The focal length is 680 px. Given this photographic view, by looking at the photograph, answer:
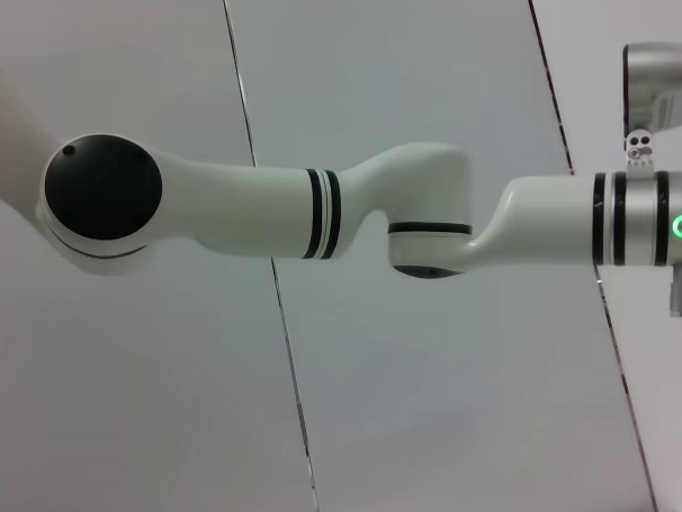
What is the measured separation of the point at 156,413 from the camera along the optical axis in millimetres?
746

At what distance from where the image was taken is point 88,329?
74.1cm

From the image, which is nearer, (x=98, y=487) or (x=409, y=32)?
(x=98, y=487)

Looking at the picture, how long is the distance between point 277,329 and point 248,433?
0.398ft

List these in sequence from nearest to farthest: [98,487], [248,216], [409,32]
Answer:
[248,216]
[98,487]
[409,32]

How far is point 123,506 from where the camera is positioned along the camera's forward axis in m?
0.72

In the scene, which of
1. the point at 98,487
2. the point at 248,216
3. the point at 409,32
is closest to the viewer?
the point at 248,216

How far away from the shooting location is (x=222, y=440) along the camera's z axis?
75.8cm

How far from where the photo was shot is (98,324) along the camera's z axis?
29.29 inches

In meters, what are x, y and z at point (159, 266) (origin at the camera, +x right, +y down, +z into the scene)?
(-0.205, 0.011, 0.771)

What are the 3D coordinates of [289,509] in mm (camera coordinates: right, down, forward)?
(-57, 283, 763)

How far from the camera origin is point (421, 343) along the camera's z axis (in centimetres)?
83.6

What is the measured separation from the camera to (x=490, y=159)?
90.3cm

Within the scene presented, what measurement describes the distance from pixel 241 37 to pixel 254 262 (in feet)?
0.92

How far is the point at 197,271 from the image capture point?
0.78 meters

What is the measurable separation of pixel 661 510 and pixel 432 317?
0.38m

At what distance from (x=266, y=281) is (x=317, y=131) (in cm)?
20.1

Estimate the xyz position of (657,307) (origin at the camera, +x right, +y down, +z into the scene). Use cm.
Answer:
(37.5, 6.1, 81.3)

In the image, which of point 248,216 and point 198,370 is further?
point 198,370

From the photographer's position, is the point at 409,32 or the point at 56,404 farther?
the point at 409,32

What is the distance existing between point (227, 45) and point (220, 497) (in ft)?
1.73

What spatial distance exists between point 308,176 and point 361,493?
18.57 inches

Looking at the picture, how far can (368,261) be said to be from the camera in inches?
32.97
